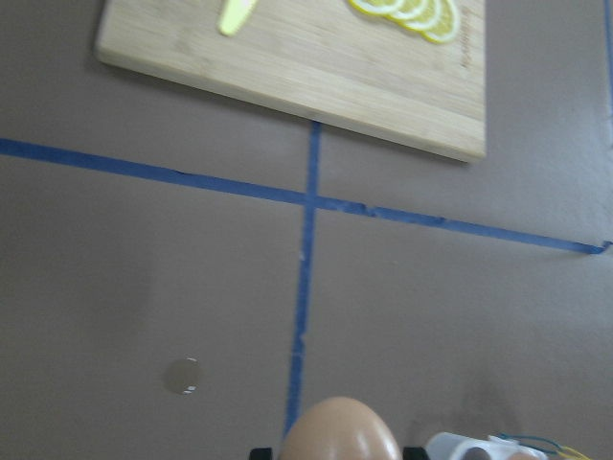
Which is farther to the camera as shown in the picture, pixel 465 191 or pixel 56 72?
pixel 465 191

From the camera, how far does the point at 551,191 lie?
465 mm

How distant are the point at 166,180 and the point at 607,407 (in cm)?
47.5

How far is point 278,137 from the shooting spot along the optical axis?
344 millimetres

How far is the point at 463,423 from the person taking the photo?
1.217 ft

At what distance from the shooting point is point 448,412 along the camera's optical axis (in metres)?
0.367

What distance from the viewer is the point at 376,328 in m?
0.352

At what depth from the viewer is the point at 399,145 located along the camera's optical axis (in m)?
0.392

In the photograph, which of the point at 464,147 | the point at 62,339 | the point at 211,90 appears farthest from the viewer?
the point at 464,147

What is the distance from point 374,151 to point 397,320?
0.142 metres

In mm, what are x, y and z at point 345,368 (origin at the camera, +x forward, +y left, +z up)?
(335, -29, -102)

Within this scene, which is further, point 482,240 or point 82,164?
point 482,240

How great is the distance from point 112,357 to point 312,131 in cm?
21.8

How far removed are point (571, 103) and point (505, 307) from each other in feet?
0.858

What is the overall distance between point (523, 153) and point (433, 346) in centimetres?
22.8

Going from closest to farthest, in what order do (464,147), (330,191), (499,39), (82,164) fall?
(82,164)
(330,191)
(464,147)
(499,39)

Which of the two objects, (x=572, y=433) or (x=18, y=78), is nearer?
(x=18, y=78)

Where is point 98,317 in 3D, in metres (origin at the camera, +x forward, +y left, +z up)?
(0.273, 0.128, -0.052)

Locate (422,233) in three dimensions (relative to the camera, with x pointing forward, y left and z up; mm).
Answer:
(387, -101, -1)

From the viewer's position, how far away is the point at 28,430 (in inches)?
9.80

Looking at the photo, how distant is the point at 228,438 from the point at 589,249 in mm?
415

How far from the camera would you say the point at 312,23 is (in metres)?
0.357

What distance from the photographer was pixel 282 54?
0.341 m
